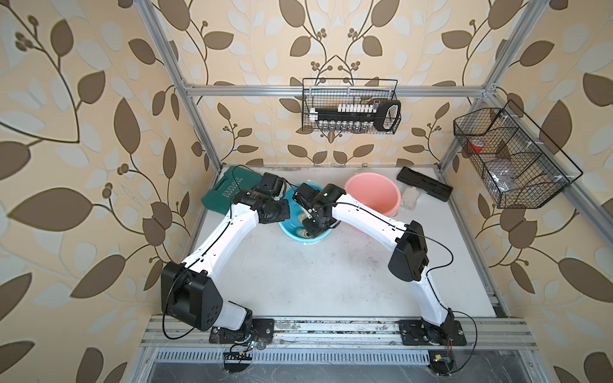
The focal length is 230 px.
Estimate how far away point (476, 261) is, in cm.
92.4
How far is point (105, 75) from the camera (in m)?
0.614
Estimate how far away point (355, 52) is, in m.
0.837
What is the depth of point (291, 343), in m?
0.736
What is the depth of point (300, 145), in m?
1.158
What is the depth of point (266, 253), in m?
0.931
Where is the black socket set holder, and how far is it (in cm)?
(384, 114), 84.6 cm
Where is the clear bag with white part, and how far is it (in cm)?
(409, 199), 105.1 cm
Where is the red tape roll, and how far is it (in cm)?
(473, 144), 88.6 cm
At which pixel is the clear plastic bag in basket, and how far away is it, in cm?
(505, 180), 73.3 cm
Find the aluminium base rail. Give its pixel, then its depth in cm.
(183, 341), 73.7 cm
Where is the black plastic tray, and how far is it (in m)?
(441, 191), 1.092 m
